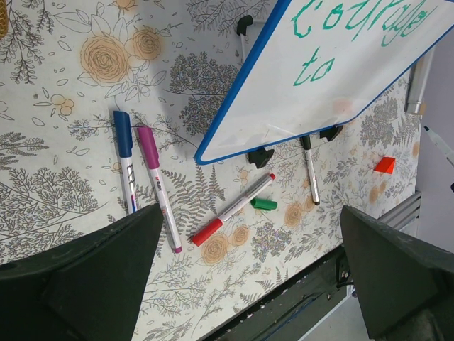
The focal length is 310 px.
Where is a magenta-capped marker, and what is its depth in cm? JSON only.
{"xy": [145, 131], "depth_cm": 28.4}
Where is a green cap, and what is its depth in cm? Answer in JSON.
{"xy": [266, 205], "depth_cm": 41.5}
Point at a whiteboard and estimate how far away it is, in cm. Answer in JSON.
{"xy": [337, 47], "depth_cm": 25.5}
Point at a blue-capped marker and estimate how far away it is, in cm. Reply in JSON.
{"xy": [121, 116], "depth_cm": 26.6}
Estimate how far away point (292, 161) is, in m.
0.45
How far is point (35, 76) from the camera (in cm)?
22.8
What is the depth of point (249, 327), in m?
0.45
